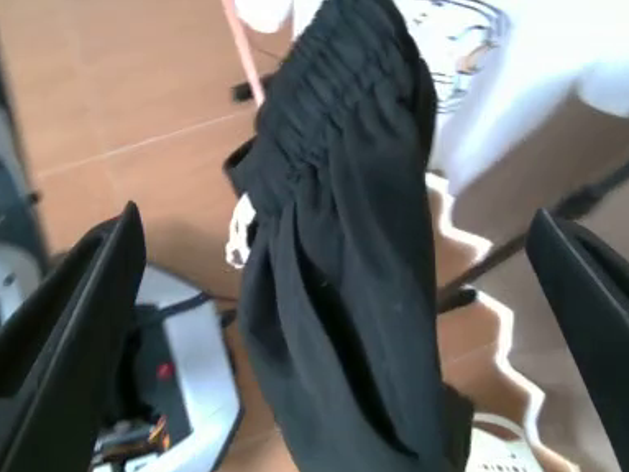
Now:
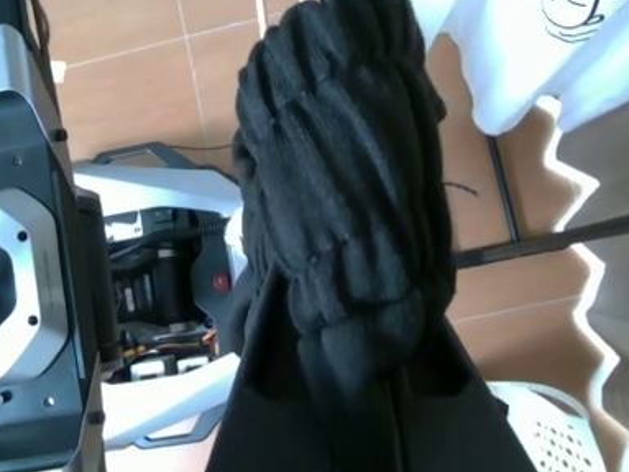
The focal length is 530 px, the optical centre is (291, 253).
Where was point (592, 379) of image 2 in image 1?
[526, 416]
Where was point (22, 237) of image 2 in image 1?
[8, 282]
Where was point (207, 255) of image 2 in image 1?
[148, 347]
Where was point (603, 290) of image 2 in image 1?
[515, 333]
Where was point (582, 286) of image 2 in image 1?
[497, 333]
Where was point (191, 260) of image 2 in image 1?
[133, 354]
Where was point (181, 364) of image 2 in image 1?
[129, 464]
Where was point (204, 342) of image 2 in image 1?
[150, 443]
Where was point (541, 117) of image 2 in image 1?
[431, 192]
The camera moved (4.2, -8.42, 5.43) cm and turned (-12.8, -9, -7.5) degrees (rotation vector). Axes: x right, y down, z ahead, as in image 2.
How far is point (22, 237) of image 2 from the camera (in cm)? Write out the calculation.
Match in image 1: (8, 282)
Lens distortion: small
With the camera's turn undone = (8, 282) rotated by (12.8, 9, 7.5) degrees = (109, 134)
Parallax in y = 134 - 237 = -103 px
Pixels from centre = 134 - 253 = -119 px
Depth = (focal length * move down - pixels from centre * move ahead) / parallax = (530 * (-8.42) - (-119) * 5.43) / (-103) = (-4462.6 - (-646.17)) / (-103) = -3816.43 / (-103) = 37.1 cm
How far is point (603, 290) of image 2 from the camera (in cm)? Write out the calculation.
Match in image 1: (515, 333)
Lens distortion: small
With the camera's turn undone = (515, 333) rotated by (12.8, 9, 7.5) degrees = (611, 252)
Parallax in y = 252 - 290 = -38 px
Pixels from centre = 252 - 253 = -1 px
Depth = (focal length * move down - pixels from centre * move ahead) / parallax = (530 * (-8.42) - (-1) * 5.43) / (-38) = (-4462.6 - (-5.43)) / (-38) = -4457.17 / (-38) = 117.3 cm
